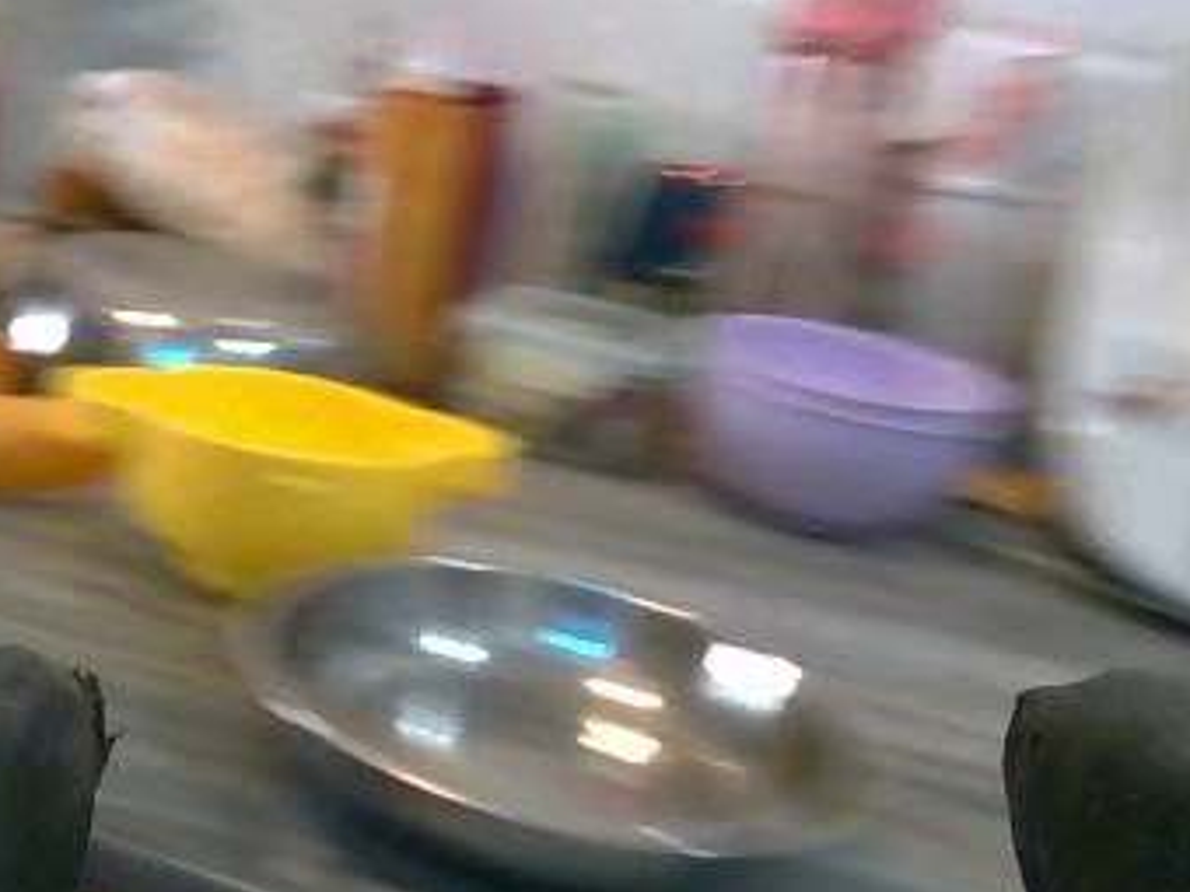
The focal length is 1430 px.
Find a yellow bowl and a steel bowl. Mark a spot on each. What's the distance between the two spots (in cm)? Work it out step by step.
Yellow bowl: pixel (274, 477), depth ≈ 39.1 cm
Steel bowl: pixel (568, 732), depth ≈ 36.2 cm
Difference across the image ≈ 10.3 cm
Depth difference = 39.1 − 36.2 = 2.9 cm
Total distance = √(difference across the image² + depth difference²) = √(10.3² + 2.9²) = 10.7 cm
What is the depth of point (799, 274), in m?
0.726
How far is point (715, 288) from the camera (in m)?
0.763
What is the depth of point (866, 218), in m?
0.714
